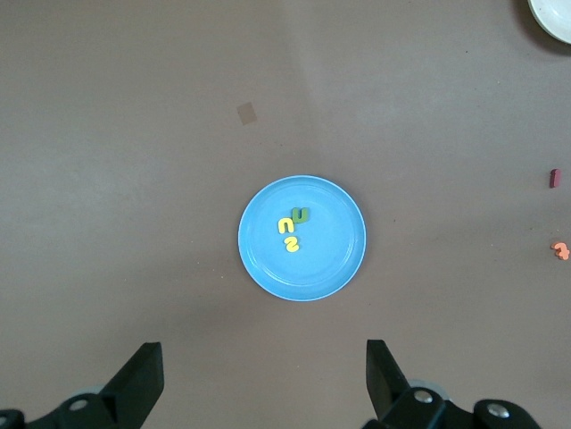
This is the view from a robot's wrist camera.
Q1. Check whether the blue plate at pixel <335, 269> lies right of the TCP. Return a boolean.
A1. true

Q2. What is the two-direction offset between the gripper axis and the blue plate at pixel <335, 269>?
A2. right by 3.3 inches, then down by 2.1 inches

